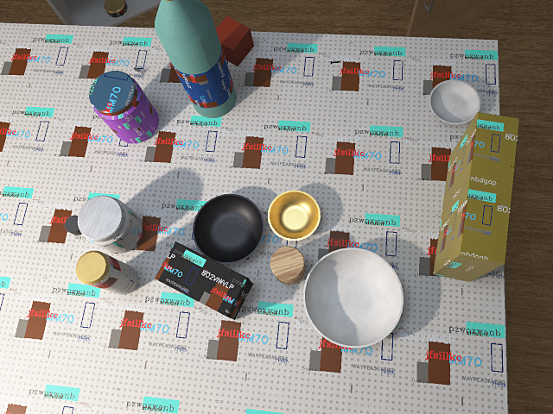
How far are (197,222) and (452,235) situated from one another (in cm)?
42.4

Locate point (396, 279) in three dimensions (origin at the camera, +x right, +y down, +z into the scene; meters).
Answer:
(0.194, 0.118, 0.799)

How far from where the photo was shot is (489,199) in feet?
2.271

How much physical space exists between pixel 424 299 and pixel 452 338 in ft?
0.242

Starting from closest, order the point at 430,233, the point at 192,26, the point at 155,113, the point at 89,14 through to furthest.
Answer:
the point at 192,26 < the point at 430,233 < the point at 155,113 < the point at 89,14

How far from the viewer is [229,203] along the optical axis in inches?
34.94

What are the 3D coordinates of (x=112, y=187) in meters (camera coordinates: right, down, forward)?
(-0.309, -0.037, 0.932)

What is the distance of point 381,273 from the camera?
82.2 centimetres

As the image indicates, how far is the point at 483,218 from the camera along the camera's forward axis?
685 mm

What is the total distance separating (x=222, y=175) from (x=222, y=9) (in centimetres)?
126.2

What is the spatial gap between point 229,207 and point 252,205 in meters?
0.048

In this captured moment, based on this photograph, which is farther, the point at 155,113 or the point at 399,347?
the point at 155,113

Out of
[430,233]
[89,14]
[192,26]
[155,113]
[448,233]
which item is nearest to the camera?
[192,26]

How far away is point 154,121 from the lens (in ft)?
3.064

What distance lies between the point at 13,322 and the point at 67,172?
0.949ft

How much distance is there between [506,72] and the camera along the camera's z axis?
5.781 ft

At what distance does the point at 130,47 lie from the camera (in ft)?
3.353

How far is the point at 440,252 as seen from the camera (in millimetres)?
809

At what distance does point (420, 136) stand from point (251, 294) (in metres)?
0.421

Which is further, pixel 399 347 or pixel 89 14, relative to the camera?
pixel 89 14

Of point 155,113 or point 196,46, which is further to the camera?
point 155,113

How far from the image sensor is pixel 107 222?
0.807 m

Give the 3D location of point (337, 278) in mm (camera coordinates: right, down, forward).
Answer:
(104, 122, 841)
